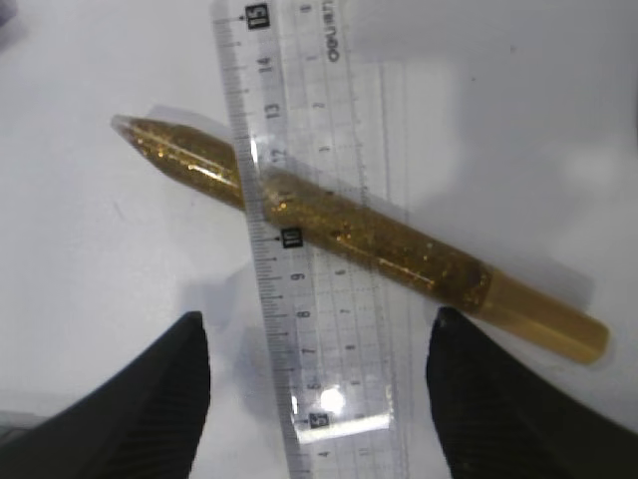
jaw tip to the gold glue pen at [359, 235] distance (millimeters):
25
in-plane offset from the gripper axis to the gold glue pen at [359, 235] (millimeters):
right: 11, up: 21
